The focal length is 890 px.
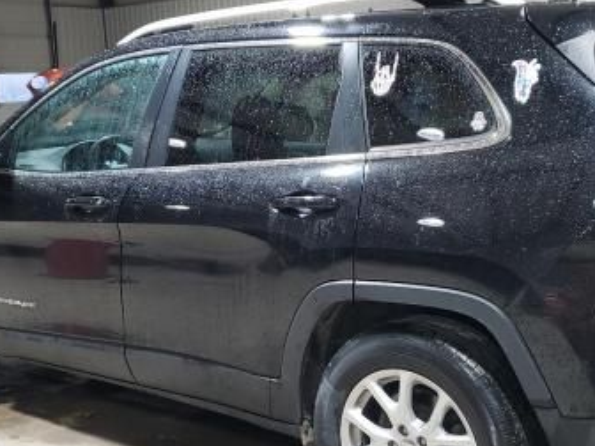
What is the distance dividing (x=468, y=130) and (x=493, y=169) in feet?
0.51

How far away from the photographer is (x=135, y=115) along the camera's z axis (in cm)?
331

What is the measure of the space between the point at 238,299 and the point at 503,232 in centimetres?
98

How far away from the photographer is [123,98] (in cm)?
342

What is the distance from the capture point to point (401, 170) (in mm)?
2448

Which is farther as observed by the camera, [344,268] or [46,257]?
[46,257]

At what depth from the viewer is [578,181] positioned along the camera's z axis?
2.12 m

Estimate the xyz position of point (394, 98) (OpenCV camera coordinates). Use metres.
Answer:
(0.28, -0.36, 2.57)

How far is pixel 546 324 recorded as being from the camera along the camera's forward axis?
2154mm

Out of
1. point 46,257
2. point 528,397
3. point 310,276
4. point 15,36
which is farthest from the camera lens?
point 15,36

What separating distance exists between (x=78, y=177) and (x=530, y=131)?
5.96 feet

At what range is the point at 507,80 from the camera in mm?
2328

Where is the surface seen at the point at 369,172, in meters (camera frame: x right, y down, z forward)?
(0.20, -0.14, 2.51)

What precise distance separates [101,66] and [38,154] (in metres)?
0.49

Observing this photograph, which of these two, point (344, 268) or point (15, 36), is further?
point (15, 36)

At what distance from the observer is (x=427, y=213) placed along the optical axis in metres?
2.36

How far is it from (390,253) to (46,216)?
1.61 m

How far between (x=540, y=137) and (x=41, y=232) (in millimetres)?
2066

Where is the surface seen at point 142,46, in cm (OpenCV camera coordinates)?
(-57, -65, 338)

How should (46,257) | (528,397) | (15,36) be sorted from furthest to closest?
(15,36)
(46,257)
(528,397)

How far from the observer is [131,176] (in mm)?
3180

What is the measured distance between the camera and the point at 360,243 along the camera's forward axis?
2.49 meters
